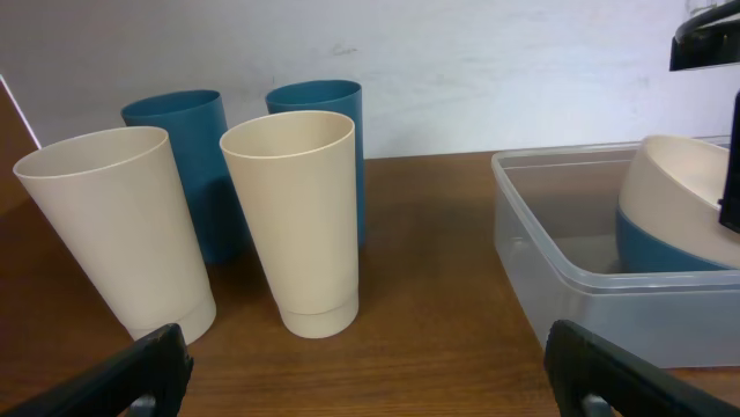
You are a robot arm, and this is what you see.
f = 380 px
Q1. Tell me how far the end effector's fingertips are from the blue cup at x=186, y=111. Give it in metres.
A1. approx 0.303 m

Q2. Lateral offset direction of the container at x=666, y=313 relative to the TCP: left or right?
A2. I'm going with right.

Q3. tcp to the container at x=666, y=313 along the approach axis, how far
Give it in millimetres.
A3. 103 mm in the pointing direction.

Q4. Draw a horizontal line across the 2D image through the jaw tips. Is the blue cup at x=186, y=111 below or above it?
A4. In the 2D image, the blue cup at x=186, y=111 is above the jaw tips.

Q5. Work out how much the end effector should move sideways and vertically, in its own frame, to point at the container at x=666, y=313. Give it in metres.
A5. Shift 0.178 m to the right and 0.083 m down.

